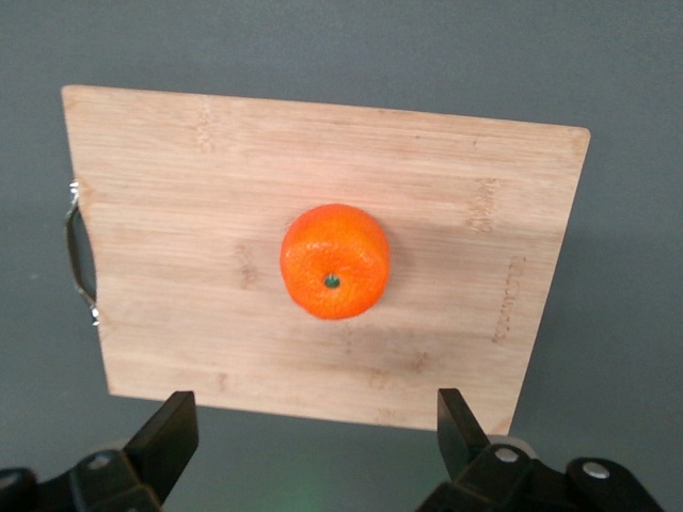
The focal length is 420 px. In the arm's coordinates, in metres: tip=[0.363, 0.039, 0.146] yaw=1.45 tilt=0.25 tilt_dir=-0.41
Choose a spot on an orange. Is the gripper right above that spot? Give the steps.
Orange: at (335, 248)
Going straight down, the gripper lands at: (337, 320)
Gap right in the image ≈ 0.001 m
Gap up in the image ≈ 0.044 m
Image right, in the arm's axes = (cos(yaw), sin(yaw)) = (cos(1.45), sin(1.45)) = (0.121, 0.993)
Image up, in the arm's axes = (-sin(yaw), cos(yaw)) = (-0.993, 0.121)
Move = gap right * image right + gap up * image up = 0.001 * (0.121, 0.993) + 0.044 * (-0.993, 0.121) = (-0.044, 0.006) m
Target = tip + move = (0.363, 0.039) + (-0.044, 0.006) = (0.319, 0.045) m
Length of the move = sqrt((-0.044)^2 + 0.006^2) = 0.044 m
Lined up (within 0.02 m)? 0.044 >= 0.02, so no
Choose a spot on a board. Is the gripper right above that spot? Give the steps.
Board: at (195, 181)
Going straight down, the gripper lands at: (337, 320)
Gap right in the image ≈ -0.097 m
Gap up in the image ≈ 0.075 m
Image right, in the arm's axes = (cos(yaw), sin(yaw)) = (cos(1.45), sin(1.45)) = (0.121, 0.993)
Image up, in the arm's axes = (-sin(yaw), cos(yaw)) = (-0.993, 0.121)
Move = gap right * image right + gap up * image up = -0.097 * (0.121, 0.993) + 0.075 * (-0.993, 0.121) = (-0.086, -0.087) m
Target = tip + move = (0.363, 0.039) + (-0.086, -0.087) = (0.277, -0.048) m
Length of the move = sqrt((-0.086)^2 + (-0.087)^2) = 0.122 m
Lined up (within 0.02 m)? 0.122 >= 0.02, so no
